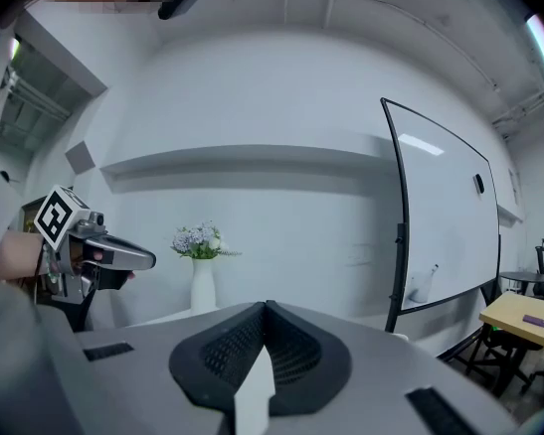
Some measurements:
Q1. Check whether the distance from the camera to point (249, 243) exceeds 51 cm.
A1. yes

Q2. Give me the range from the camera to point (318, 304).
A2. 69.0 cm

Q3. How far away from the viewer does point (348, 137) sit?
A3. 63.3 cm

